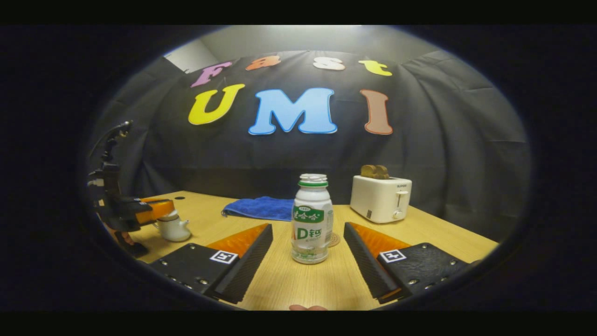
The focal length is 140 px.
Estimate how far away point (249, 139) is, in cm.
57.0
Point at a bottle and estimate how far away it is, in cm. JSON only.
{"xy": [311, 206], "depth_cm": 18.3}
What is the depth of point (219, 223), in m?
0.343
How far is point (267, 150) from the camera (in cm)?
57.3
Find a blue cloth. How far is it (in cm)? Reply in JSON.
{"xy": [266, 208], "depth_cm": 45.0}
